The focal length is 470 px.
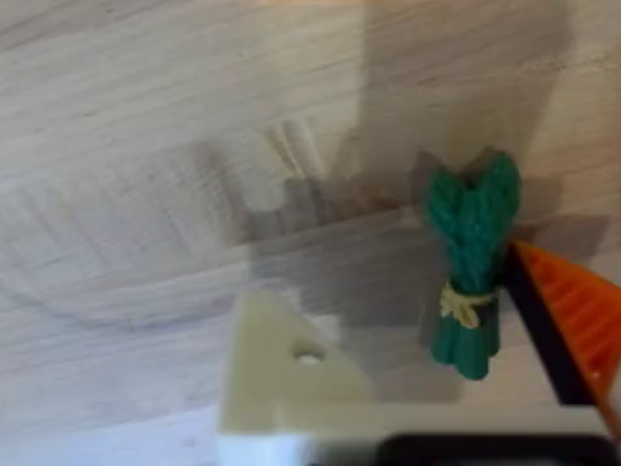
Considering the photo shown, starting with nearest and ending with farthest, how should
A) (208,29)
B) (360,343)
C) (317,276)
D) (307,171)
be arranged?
(208,29), (307,171), (317,276), (360,343)

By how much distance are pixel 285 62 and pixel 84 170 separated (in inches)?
3.39

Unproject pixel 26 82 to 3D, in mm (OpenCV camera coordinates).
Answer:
(-97, -51, 163)

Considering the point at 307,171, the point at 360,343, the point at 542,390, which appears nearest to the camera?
the point at 307,171

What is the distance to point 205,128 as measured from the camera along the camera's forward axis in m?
0.17

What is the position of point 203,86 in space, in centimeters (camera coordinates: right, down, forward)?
(-3.7, -5.1, 16.5)

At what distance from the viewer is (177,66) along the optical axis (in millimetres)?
162

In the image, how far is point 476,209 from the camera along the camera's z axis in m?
0.19

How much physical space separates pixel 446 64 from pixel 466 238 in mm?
69

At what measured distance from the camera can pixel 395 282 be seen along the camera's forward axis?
0.21 metres

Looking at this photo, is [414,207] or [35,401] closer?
[414,207]

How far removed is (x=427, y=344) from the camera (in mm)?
230

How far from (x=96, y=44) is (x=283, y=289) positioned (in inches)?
4.64

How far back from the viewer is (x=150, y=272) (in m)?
0.20

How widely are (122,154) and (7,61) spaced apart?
0.05 m

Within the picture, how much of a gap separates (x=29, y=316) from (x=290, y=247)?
124 mm

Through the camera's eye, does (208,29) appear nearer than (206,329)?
Yes

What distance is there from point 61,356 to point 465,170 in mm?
204

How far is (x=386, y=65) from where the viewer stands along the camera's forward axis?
16.2 cm

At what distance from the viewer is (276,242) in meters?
0.20

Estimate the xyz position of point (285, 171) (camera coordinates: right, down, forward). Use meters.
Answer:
(-0.010, -0.024, 0.182)

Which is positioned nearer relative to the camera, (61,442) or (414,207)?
(414,207)

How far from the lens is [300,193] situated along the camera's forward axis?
0.613 feet
